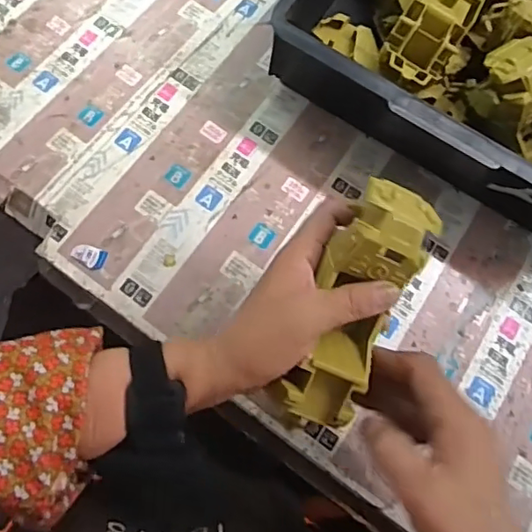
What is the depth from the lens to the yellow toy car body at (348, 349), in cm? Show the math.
Opposite edges: (406, 188), (298, 421)
Actual span across the line of sight: about 16.9 cm
Apparent span = sqrt((406 - 298)^2 + (421 - 188)^2) = 257 px
Focal length: about 570 px
Distance = focal length * actual span / apparent span = 570 * 16.9 / 257 = 37.5 cm
